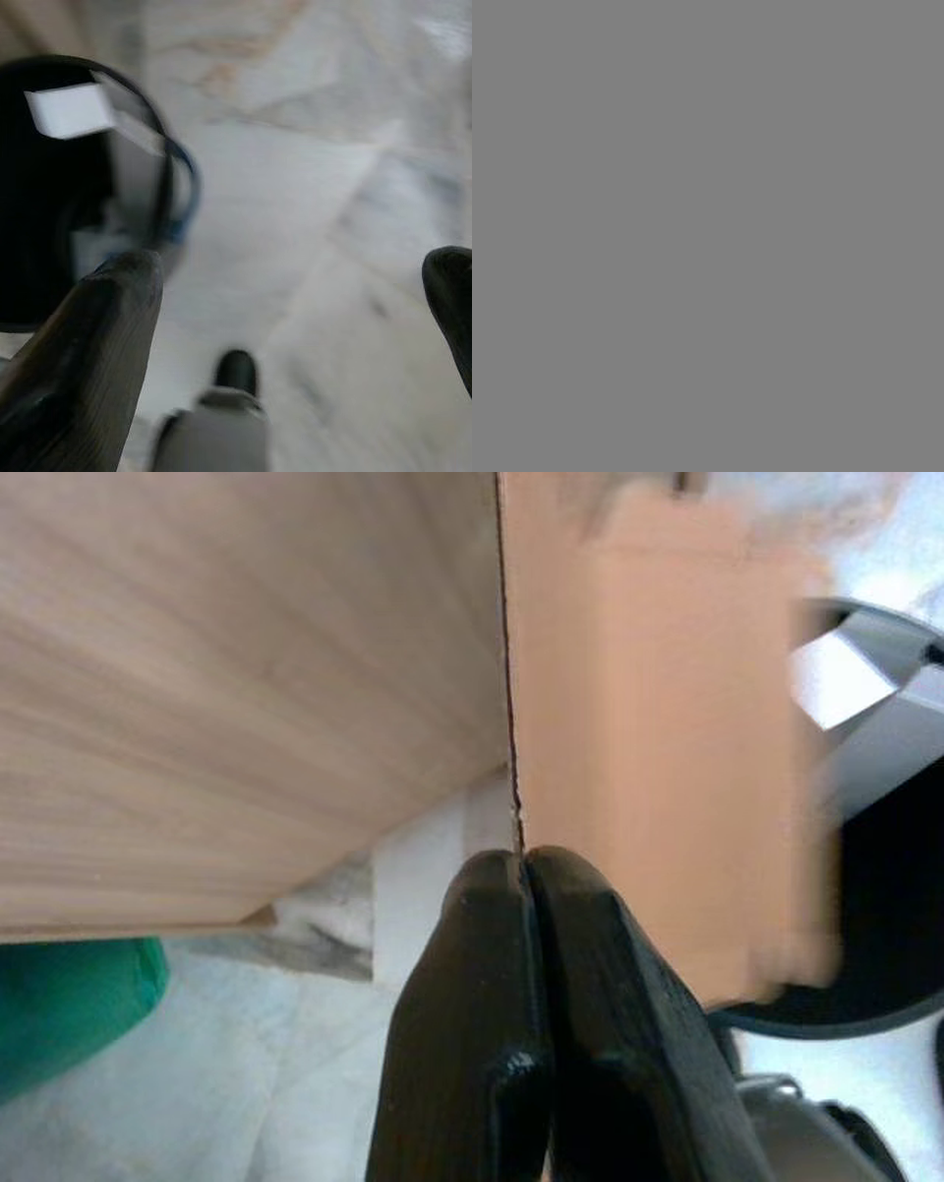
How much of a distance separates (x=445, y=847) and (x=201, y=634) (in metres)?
0.525

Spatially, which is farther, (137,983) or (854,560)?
(137,983)

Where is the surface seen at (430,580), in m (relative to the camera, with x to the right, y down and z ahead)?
(-0.025, -0.133, 0.331)

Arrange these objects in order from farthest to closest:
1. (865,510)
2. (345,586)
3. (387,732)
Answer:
(865,510), (387,732), (345,586)

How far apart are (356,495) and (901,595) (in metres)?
0.647

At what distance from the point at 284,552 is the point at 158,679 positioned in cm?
9.0

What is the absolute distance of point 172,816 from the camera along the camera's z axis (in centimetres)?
41.6

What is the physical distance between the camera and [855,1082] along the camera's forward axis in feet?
1.960

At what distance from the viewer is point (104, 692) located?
279mm

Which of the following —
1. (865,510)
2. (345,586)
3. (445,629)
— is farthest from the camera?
(865,510)

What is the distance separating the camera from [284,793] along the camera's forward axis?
1.565ft

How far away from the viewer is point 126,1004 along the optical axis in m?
0.802

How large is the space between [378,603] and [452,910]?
0.944 feet

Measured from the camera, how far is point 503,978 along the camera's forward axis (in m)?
0.062

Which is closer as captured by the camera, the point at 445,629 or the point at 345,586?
the point at 345,586

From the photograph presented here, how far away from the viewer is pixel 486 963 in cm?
6.3

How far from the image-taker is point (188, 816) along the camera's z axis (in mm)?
427

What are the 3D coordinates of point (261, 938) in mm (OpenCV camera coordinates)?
(-308, 163, 853)

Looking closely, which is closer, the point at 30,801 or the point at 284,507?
the point at 284,507

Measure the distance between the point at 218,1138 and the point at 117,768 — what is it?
2.280 feet

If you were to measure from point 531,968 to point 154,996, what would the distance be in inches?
36.43

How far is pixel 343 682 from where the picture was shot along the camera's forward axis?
1.239 ft

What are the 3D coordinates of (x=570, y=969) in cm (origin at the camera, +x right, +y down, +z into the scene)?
(1.0, 1.6, 6.5)
